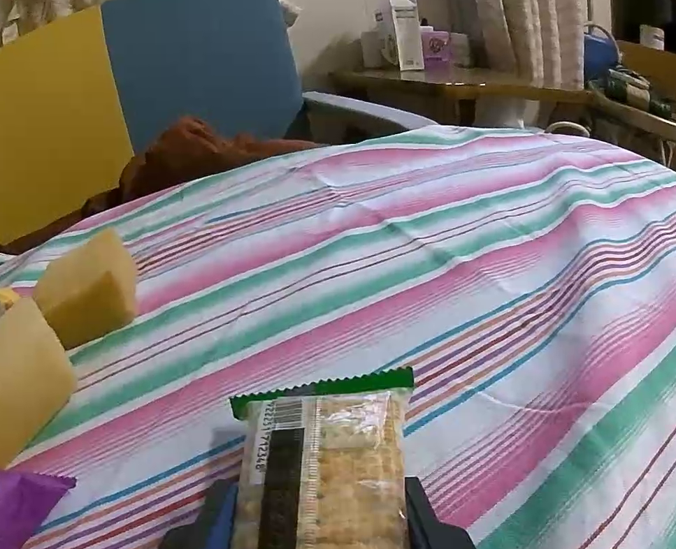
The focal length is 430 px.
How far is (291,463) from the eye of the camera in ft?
0.346

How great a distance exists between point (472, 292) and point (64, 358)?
0.190m

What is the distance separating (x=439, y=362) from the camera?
164 millimetres

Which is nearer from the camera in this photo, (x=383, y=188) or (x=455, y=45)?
(x=383, y=188)

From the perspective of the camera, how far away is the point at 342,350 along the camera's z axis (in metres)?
0.176

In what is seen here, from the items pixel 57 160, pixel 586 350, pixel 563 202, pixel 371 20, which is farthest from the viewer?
pixel 371 20

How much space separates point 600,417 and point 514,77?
3.910 ft

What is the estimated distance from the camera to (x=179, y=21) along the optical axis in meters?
0.755

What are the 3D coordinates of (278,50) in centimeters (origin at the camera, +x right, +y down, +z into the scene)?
(-11.8, -50.0, 84.7)

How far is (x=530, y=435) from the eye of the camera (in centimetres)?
12.7

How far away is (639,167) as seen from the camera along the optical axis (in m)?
0.413

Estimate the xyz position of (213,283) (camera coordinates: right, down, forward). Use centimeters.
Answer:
(-6.8, 0.3, 23.2)

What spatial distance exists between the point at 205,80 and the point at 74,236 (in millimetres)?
610

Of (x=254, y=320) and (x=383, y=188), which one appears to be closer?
(x=254, y=320)

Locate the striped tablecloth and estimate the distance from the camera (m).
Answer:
(563, 308), 0.185 m

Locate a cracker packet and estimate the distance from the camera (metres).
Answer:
[326,538], 0.084 metres

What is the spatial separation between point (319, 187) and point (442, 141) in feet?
0.573

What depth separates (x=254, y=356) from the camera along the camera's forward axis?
0.177 meters

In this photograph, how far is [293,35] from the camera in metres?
1.113

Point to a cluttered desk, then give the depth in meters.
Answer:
(493,84), 0.833 meters
